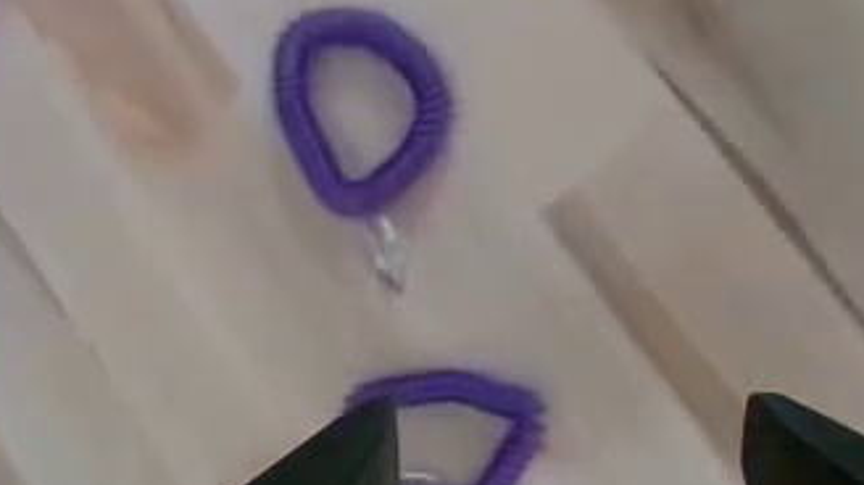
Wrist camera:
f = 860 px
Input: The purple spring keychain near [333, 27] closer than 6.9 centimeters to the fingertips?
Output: no
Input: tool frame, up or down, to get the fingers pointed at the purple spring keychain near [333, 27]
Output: up
